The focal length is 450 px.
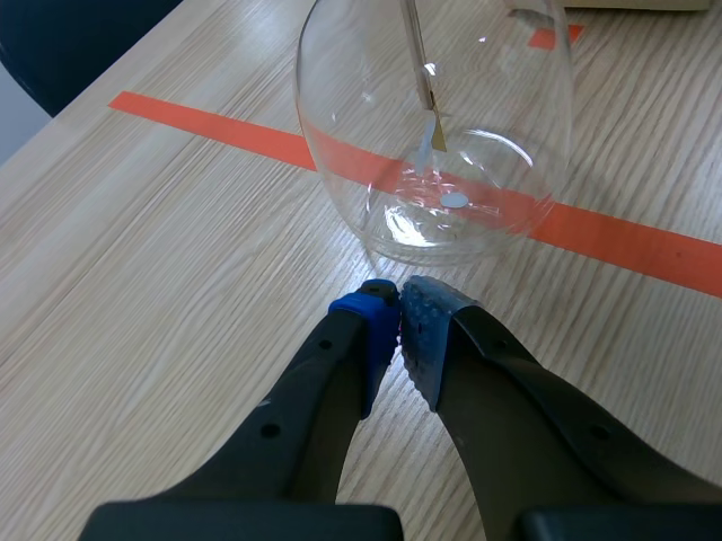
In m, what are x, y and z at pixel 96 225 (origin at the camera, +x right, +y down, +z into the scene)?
(-0.171, -0.034, 0.281)

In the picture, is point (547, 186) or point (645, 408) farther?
point (547, 186)

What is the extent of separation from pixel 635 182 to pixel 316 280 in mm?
136

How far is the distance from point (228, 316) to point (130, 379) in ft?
0.18

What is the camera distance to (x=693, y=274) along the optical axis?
14.7 centimetres

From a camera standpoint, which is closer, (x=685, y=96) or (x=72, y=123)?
(x=685, y=96)

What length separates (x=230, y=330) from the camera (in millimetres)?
200

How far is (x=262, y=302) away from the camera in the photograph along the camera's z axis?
0.664ft

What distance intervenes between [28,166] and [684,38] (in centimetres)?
45.1

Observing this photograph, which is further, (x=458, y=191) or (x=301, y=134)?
(x=301, y=134)

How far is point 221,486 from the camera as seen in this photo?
2.26 inches

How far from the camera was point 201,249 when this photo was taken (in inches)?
9.25

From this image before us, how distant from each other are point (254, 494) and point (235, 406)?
131 mm

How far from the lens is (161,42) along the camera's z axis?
404 mm

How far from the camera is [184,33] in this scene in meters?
0.40

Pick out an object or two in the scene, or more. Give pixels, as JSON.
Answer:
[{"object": "flask", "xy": [434, 125]}]

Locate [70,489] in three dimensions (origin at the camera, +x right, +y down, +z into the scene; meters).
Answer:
(-0.123, 0.088, 0.184)

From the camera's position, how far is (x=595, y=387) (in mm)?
139
